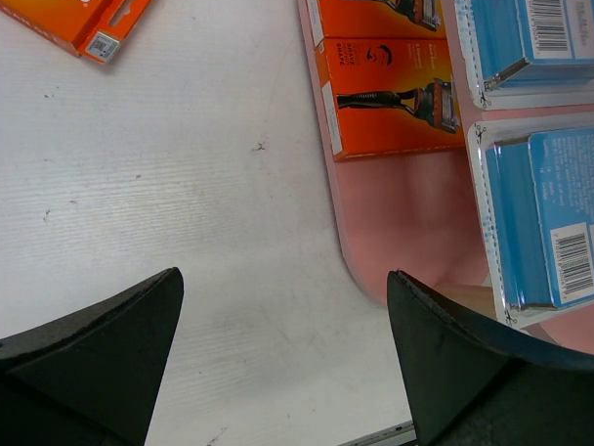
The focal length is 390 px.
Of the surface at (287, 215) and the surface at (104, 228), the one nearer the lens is the surface at (104, 228).
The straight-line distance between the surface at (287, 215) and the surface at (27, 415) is 0.297 m.
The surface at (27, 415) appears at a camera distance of 0.064 m.
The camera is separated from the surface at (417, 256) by 0.369 m.
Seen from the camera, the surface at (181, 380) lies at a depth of 0.316 m.
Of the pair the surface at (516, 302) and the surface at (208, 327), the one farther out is the surface at (208, 327).
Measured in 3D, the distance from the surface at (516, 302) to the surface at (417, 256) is 0.188 m.
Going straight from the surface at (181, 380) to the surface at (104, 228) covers 0.140 m.
